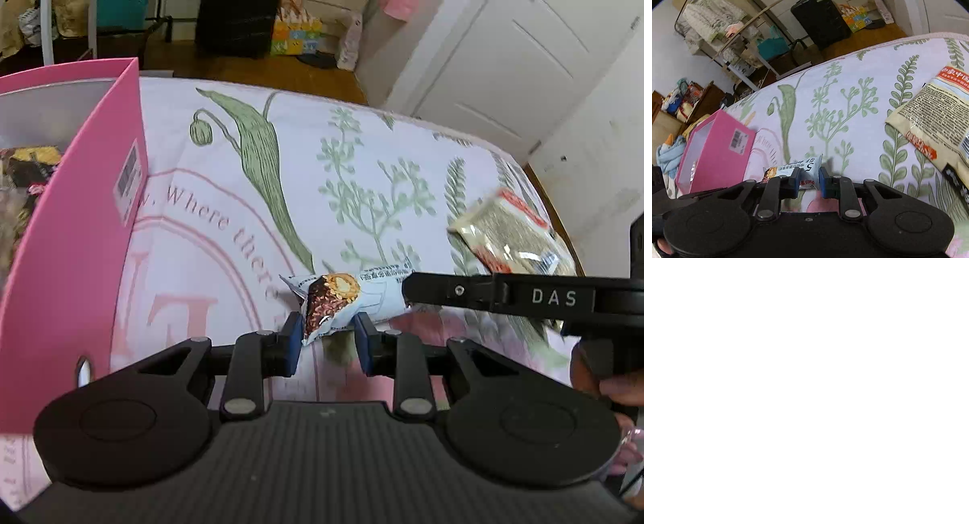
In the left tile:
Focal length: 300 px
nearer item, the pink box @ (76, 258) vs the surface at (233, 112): the pink box @ (76, 258)
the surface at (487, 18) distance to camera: 76.6 cm
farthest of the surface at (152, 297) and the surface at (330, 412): the surface at (152, 297)
